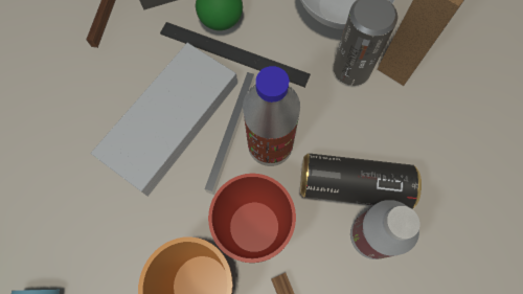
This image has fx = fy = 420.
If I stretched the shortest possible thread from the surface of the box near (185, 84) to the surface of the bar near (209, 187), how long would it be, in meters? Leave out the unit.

0.011

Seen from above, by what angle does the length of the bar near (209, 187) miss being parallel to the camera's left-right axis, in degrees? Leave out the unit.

73

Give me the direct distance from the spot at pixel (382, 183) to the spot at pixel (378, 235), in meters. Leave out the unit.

0.078

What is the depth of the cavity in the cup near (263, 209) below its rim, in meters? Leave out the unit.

0.086

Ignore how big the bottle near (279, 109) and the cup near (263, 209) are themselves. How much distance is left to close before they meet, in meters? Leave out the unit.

0.033

